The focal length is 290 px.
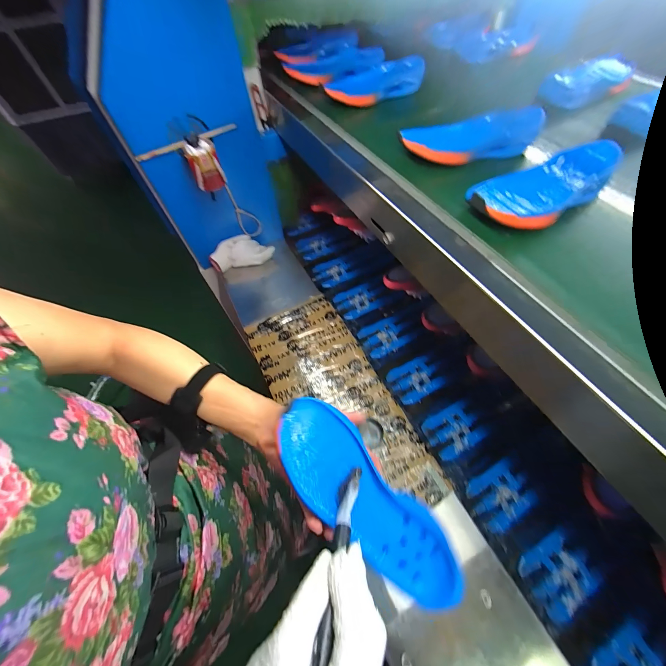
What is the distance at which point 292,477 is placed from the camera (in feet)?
1.004

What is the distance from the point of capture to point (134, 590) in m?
0.201

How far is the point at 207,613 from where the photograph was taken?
310 mm

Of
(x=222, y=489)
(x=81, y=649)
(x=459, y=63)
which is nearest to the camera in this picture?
(x=81, y=649)

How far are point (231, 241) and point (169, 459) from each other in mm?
678

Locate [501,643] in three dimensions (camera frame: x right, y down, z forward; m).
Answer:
(0.259, 0.478, 0.441)

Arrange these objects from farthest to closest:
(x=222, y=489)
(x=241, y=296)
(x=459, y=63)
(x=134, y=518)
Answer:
(x=241, y=296)
(x=459, y=63)
(x=222, y=489)
(x=134, y=518)

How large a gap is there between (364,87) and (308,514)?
2.501ft

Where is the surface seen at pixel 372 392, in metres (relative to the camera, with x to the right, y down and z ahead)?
(0.090, 0.135, 0.651)

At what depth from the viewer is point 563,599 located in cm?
49.6

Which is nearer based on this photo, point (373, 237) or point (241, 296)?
point (373, 237)

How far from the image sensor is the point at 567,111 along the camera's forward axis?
52.7cm

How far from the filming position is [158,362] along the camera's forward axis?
0.347 metres

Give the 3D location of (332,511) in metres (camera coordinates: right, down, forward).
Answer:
(-0.001, 0.185, 0.297)

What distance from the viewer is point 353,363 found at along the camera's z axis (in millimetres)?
694

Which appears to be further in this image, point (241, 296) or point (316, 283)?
point (241, 296)

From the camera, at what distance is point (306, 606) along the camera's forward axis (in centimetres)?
21.3

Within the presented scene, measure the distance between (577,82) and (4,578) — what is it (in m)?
0.933

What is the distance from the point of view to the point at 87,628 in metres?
0.160

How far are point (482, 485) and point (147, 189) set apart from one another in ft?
3.328

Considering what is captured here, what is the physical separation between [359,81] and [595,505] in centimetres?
91.7

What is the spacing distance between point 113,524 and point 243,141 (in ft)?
2.735
